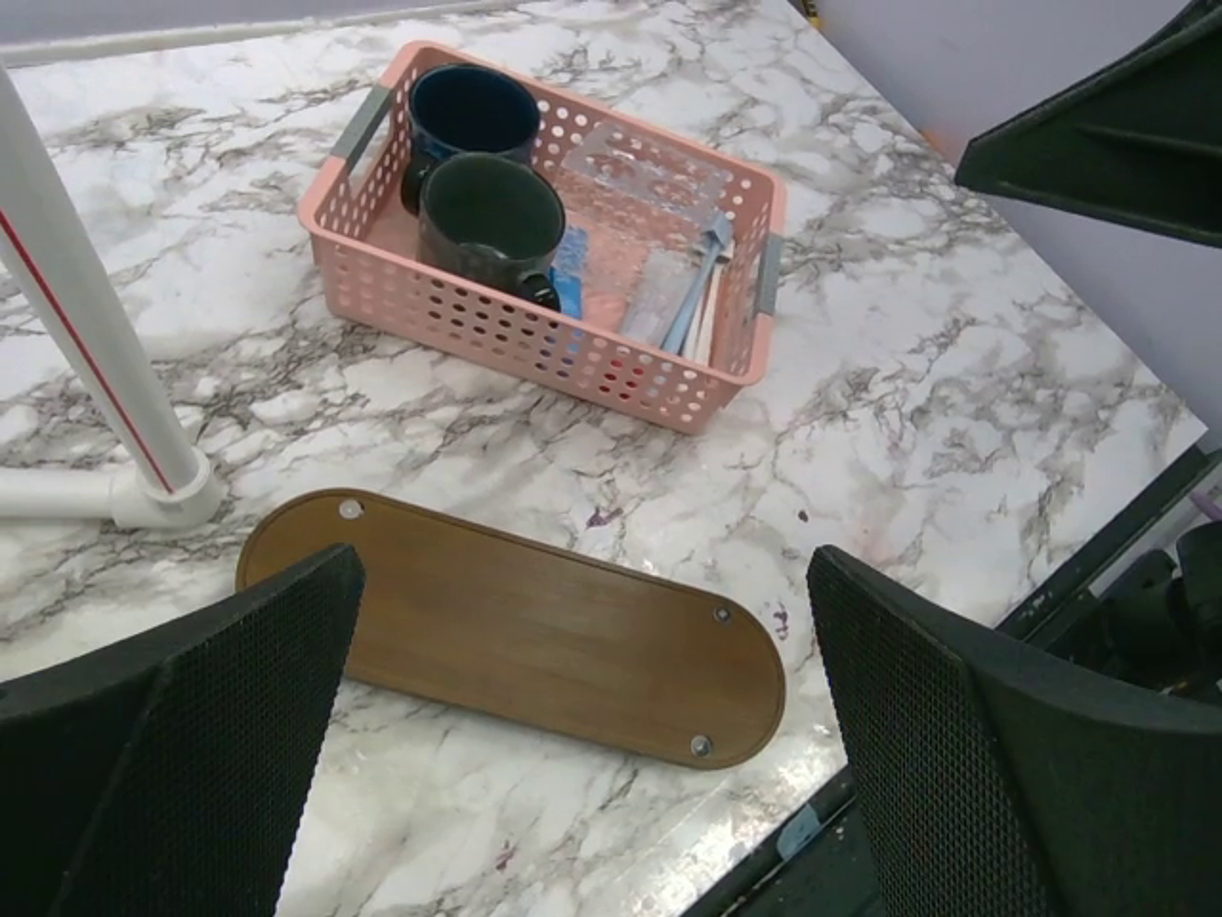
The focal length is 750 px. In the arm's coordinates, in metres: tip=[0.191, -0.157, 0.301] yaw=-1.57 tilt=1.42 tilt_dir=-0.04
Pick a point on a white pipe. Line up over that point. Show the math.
White pipe: pixel (58, 268)
Spot straight below the gripper: (460, 778)
Offset right in the image ≈ -0.156 m
Offset up in the image ≈ 0.113 m
Image right, in the arm's axes = (cos(yaw), sin(yaw)) = (cos(-1.57), sin(-1.57)) = (0.001, -1.000)
Image up, in the arm's axes = (-sin(yaw), cos(yaw)) = (1.000, 0.001)
Move = offset right · image right + offset up · image up = -0.156 · (0.001, -1.000) + 0.113 · (1.000, 0.001) = (0.113, 0.156) m
Goal = tip + move = (0.191, -0.157) + (0.113, 0.156) = (0.304, -0.001) m
Length of the move = √(0.113² + 0.156²) = 0.193 m
Lined up before the move (within 0.02 m)? 0.193 ≥ 0.02, so no
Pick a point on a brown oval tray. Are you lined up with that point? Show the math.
Brown oval tray: pixel (482, 619)
Spot straight below the gripper: (460, 778)
Offset right in the image ≈ 0.001 m
Offset up in the image ≈ 0.077 m
Image right, in the arm's axes = (cos(yaw), sin(yaw)) = (cos(-1.57), sin(-1.57)) = (0.001, -1.000)
Image up, in the arm's axes = (-sin(yaw), cos(yaw)) = (1.000, 0.001)
Move = offset right · image right + offset up · image up = 0.001 · (0.001, -1.000) + 0.077 · (1.000, 0.001) = (0.077, -0.001) m
Goal = tip + move = (0.191, -0.157) + (0.077, -0.001) = (0.268, -0.158) m
Length of the move = √(0.077² + (-0.001)²) = 0.077 m
Lined up (within 0.02 m)? 0.077 ≥ 0.02, so no
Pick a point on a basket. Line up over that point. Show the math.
Basket: pixel (375, 281)
Spot straight below the gripper: (460, 778)
Offset right in the image ≈ -0.087 m
Offset up in the image ≈ 0.271 m
Image right, in the arm's axes = (cos(yaw), sin(yaw)) = (cos(-1.57), sin(-1.57)) = (0.001, -1.000)
Image up, in the arm's axes = (-sin(yaw), cos(yaw)) = (1.000, 0.001)
Move = offset right · image right + offset up · image up = -0.087 · (0.001, -1.000) + 0.271 · (1.000, 0.001) = (0.271, 0.087) m
Goal = tip + move = (0.191, -0.157) + (0.271, 0.087) = (0.462, -0.070) m
Length of the move = √(0.271² + 0.087²) = 0.285 m
Lined up before the move (within 0.02 m)? 0.285 ≥ 0.02, so no
